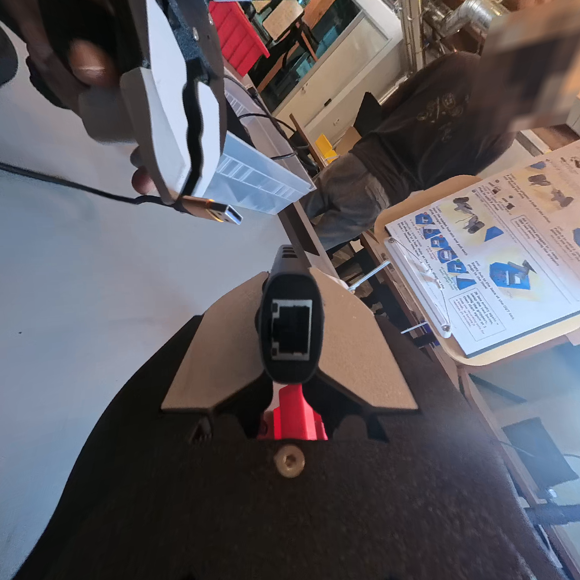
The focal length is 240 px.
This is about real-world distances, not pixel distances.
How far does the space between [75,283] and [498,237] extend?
2.010 feet

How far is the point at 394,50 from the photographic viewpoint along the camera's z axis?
4.099 m

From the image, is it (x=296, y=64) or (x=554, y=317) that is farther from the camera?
(x=296, y=64)

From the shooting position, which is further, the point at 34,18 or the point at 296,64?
the point at 296,64

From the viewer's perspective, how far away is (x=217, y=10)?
60.9cm

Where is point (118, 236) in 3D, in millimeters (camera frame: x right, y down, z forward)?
(-146, -45, 207)

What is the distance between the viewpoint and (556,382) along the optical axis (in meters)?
2.694

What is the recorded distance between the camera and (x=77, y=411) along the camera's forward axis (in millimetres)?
133

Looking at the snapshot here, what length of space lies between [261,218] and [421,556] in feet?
1.516

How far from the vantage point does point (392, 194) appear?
3.557 feet

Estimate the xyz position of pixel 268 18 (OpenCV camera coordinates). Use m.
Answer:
(-0.188, -2.356, 2.114)

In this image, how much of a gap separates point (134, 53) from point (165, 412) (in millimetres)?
145

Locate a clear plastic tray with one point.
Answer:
[260, 182]

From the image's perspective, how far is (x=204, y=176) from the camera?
14.4 cm

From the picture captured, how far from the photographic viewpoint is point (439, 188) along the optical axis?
505 mm

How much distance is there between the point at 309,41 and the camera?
8.678 ft

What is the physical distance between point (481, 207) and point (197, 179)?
551 millimetres
